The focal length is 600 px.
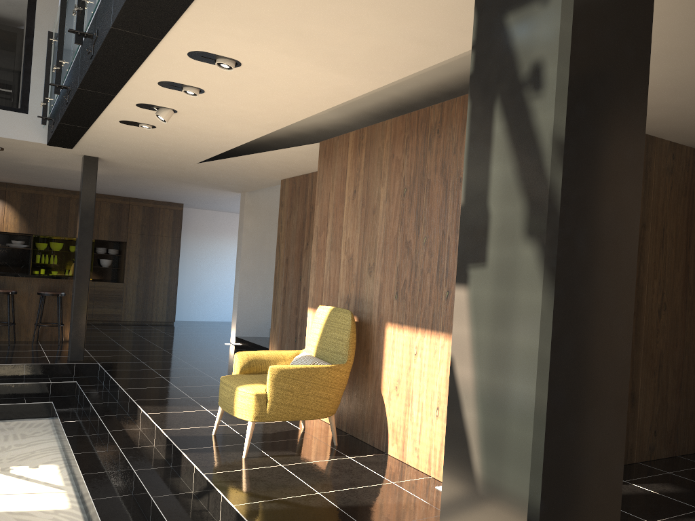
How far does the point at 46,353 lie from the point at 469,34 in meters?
7.47

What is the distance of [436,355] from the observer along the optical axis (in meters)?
4.28

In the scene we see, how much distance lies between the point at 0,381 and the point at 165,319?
20.0 feet

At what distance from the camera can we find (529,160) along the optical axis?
0.77 meters

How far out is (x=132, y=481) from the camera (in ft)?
14.8

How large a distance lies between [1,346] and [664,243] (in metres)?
8.57

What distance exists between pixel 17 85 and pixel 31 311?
2042 centimetres

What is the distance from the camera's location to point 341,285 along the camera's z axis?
549cm

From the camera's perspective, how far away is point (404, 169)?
4763 millimetres

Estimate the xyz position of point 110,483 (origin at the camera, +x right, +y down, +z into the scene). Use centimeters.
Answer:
(-184, 166, 467)

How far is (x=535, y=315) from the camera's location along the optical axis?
74 cm

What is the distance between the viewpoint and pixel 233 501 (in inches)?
140

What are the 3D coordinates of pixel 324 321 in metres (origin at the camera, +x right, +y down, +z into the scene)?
(-0.19, 0.45, 5.13)

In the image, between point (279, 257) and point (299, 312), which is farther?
point (279, 257)

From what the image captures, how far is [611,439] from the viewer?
31.4 inches

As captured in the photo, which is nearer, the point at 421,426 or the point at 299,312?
the point at 421,426

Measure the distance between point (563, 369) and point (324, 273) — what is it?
5.07 metres

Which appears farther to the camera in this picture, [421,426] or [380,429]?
[380,429]

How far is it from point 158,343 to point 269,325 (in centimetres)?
192

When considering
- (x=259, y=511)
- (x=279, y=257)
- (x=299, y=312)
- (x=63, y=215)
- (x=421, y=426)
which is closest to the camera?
(x=259, y=511)

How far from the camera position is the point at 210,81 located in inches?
170

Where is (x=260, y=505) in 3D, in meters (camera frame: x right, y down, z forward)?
(-0.51, 1.39, 3.53)

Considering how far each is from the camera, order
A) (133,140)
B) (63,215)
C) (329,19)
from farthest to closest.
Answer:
(63,215), (133,140), (329,19)
